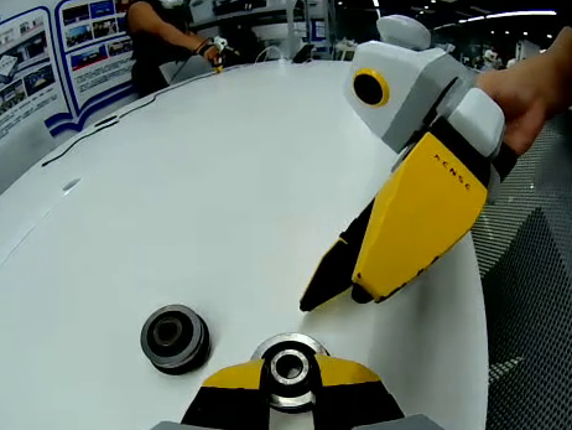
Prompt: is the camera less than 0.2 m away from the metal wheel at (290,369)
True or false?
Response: true

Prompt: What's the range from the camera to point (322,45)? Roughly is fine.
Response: Approximately 3.13 m.

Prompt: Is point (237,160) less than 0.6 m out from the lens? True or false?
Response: true

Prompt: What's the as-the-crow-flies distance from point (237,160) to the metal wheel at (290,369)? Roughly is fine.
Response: Approximately 0.27 m.

